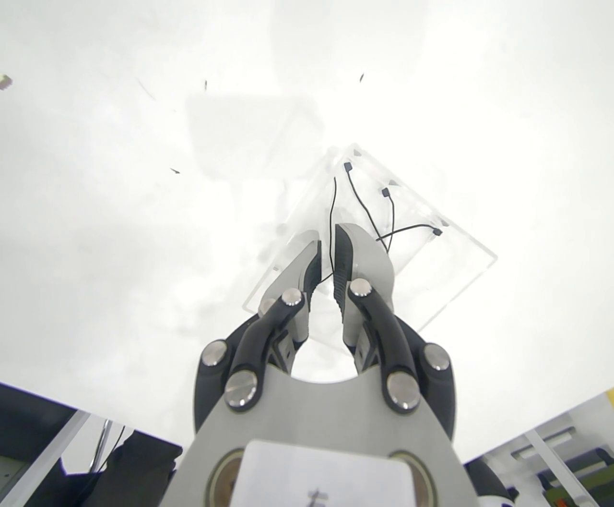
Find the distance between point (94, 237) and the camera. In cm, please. 13.2 cm.
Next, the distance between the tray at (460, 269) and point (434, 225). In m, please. 0.045 m.
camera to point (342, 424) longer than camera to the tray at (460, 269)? No.
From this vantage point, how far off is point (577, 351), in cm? 20.5 cm.
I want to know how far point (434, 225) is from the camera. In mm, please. 144 mm.
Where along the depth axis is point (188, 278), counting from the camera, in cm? 14.8 cm.
